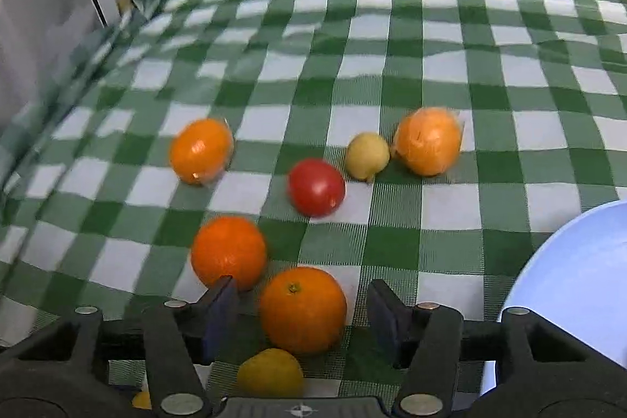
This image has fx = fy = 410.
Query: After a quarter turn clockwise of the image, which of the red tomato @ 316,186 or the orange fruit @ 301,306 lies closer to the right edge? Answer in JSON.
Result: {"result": "the red tomato"}
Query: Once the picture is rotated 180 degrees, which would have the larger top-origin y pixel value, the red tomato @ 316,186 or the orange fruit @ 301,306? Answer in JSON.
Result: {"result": "the red tomato"}
